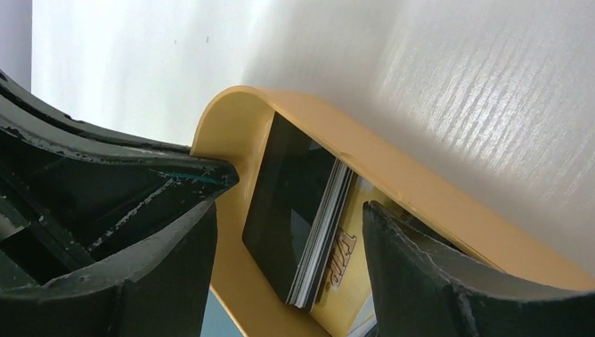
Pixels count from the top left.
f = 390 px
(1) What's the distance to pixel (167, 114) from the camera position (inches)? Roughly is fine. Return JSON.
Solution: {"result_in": 12}
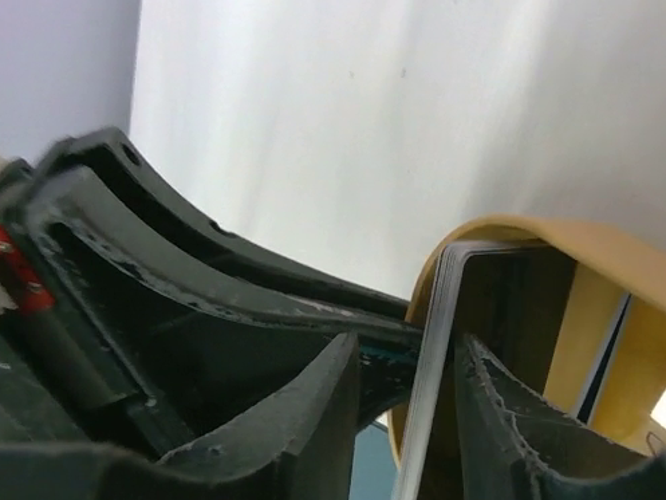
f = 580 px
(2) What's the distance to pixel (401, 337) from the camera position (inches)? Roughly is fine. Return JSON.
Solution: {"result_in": 7}
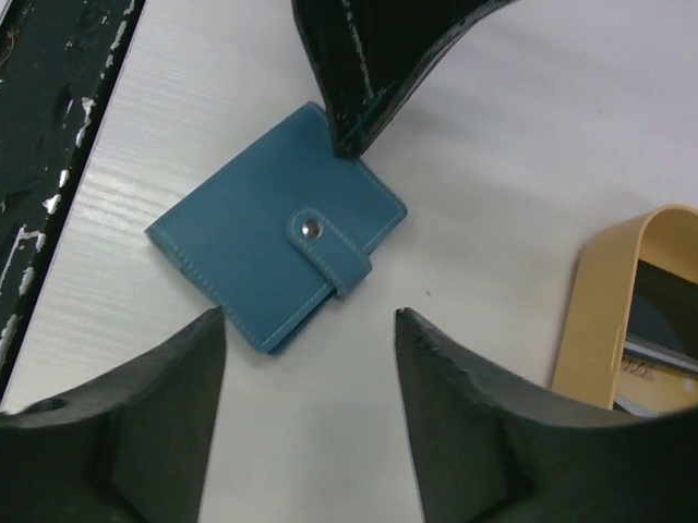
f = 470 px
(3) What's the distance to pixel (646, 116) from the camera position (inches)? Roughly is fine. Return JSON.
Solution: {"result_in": 13}
